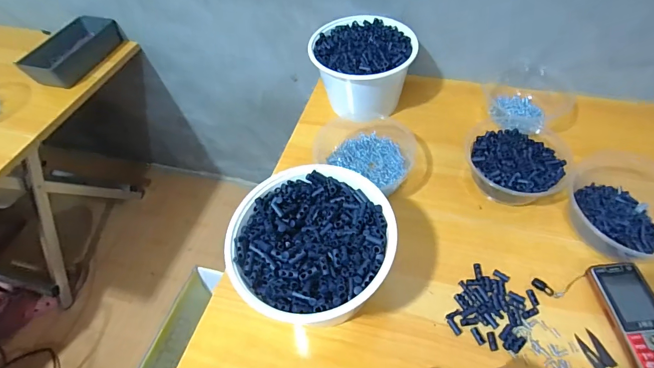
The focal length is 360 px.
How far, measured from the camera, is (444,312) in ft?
1.366

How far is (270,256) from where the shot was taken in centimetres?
36.7

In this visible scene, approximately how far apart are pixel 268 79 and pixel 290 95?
0.197 ft

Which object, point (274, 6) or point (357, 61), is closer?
point (357, 61)

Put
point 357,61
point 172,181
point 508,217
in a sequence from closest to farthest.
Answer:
point 508,217, point 357,61, point 172,181

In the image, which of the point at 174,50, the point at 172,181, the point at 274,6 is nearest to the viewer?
the point at 274,6

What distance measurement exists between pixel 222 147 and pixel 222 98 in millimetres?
228

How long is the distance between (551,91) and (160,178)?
44.30 inches

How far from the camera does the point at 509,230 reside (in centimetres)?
46.6

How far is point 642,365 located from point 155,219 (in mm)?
1148

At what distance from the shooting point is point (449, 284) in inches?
17.12

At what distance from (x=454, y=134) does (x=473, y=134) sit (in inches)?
2.89

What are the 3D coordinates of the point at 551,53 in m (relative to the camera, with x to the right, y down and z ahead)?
(0.355, -0.206, 0.537)

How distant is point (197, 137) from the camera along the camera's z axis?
1.073m

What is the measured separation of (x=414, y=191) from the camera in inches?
20.52

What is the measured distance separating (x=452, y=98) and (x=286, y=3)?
0.340 m

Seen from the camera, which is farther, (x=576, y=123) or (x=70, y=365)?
(x=70, y=365)

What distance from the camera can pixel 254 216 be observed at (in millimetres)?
396

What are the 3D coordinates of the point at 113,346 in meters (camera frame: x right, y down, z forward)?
(-0.523, 0.399, 0.963)

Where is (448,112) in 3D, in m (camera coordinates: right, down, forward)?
(0.207, -0.122, 0.596)

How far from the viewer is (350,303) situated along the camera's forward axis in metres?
0.333

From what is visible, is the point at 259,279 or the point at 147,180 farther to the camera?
the point at 147,180

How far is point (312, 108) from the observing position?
0.648 meters
